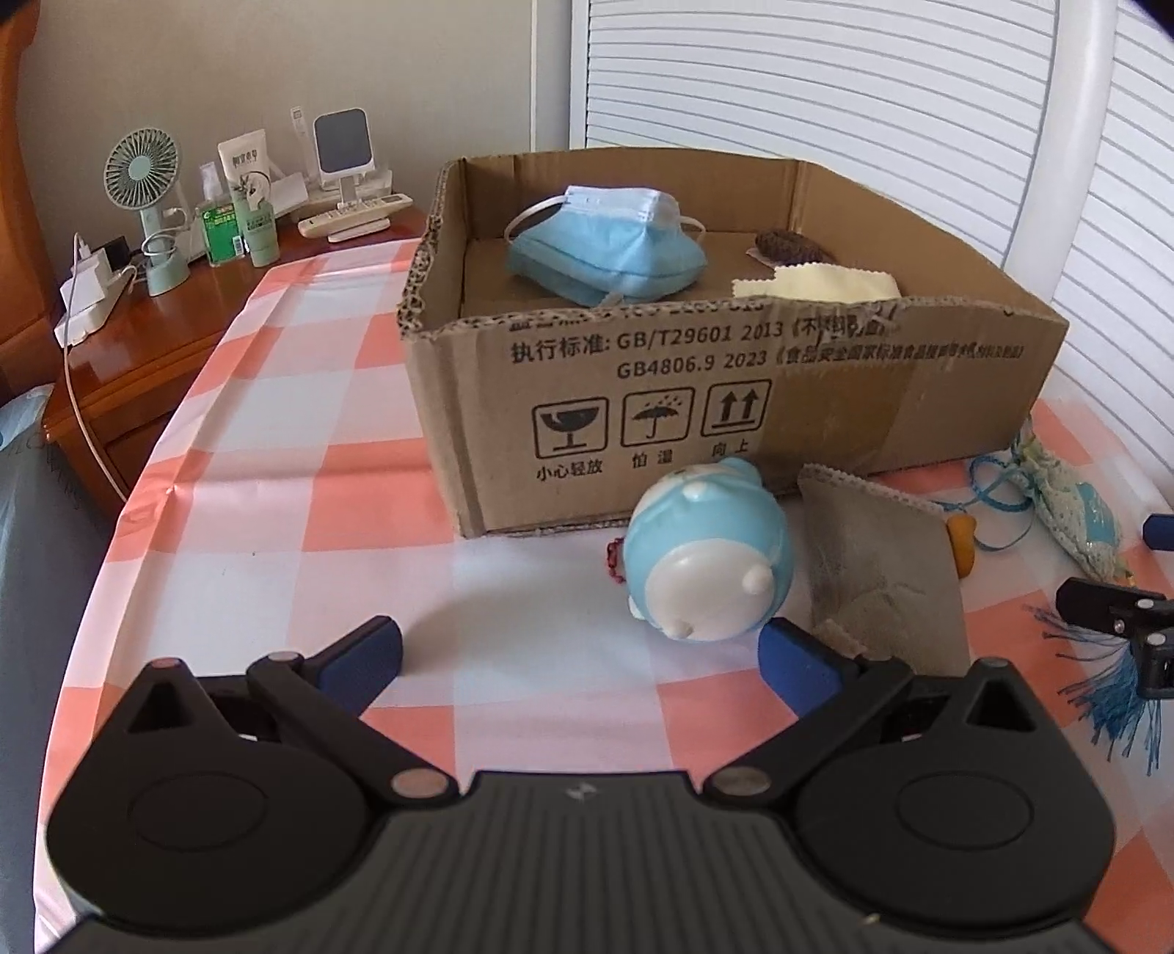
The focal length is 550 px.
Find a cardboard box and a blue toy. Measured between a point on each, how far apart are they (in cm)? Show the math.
Cardboard box: pixel (552, 409), depth ≈ 13.8 cm
Blue toy: pixel (706, 544), depth ≈ 12.3 cm
Offset in the image plane ≈ 4.9 cm
Depth offset = 13.8 - 12.3 = 1.5 cm
Total distance = √(offset in the image plane² + depth offset²) = √(4.9² + 1.5²) = 5.1 cm
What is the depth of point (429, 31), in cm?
59.0
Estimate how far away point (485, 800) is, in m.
0.054
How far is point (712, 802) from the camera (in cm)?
5.6
